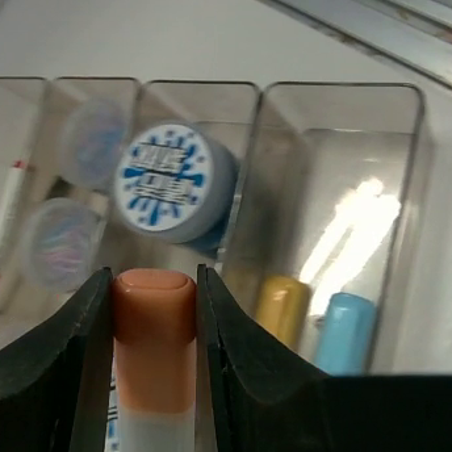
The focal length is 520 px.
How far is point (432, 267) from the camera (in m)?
0.261
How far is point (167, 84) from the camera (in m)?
0.303
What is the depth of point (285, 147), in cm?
30.3
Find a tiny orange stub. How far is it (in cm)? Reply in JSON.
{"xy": [153, 298], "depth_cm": 13.5}
